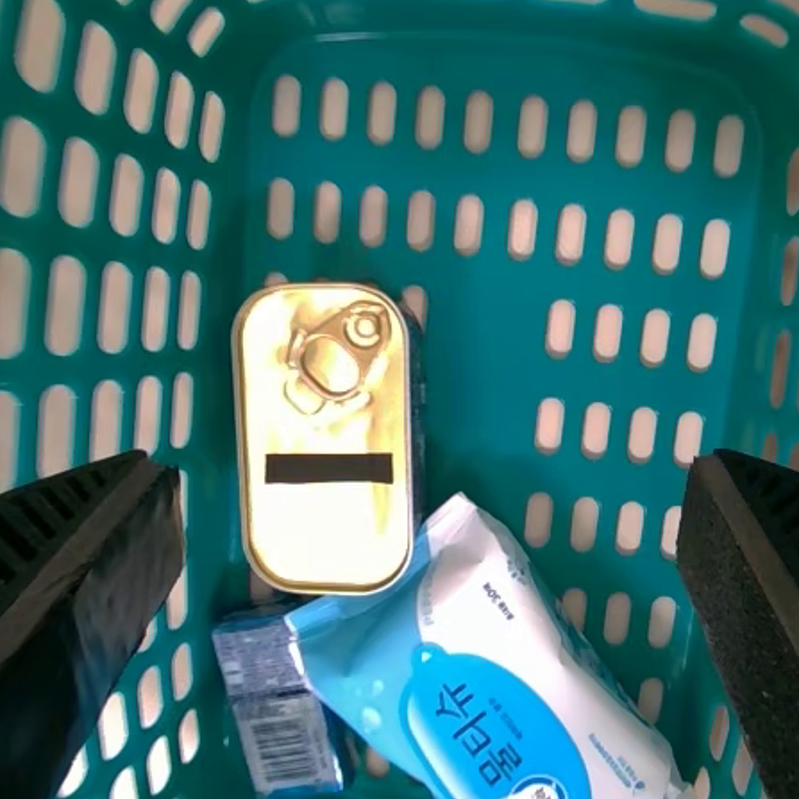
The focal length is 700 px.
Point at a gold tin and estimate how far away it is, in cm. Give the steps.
Position in the image: (322, 349)
Opposite edges: (318, 285), (333, 592)
Apparent size = √((333 − 318)² + (592 − 285)²) = 307 px
True size ≈ 10.1 cm
Depth = focal length × true size ÷ apparent size = 700 × 10.1 ÷ 307 = 23.0 cm
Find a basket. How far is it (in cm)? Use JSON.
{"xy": [683, 224], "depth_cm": 26.0}
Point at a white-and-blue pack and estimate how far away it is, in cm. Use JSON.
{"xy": [462, 671], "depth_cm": 23.1}
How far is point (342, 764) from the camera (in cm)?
27.5
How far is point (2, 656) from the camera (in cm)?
7.1
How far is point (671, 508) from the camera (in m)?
0.275
